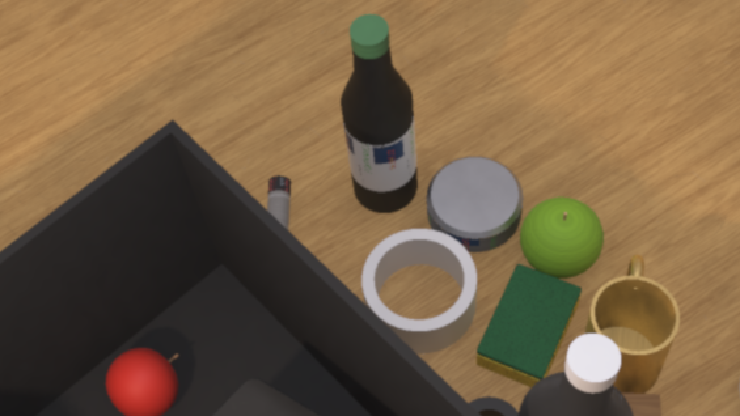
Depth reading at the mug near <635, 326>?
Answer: about 98.7 cm
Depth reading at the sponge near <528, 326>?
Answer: about 97.3 cm
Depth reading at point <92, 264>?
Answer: about 90.4 cm
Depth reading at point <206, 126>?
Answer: about 113.4 cm
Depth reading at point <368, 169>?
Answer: about 100.8 cm
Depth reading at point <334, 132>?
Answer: about 112.0 cm
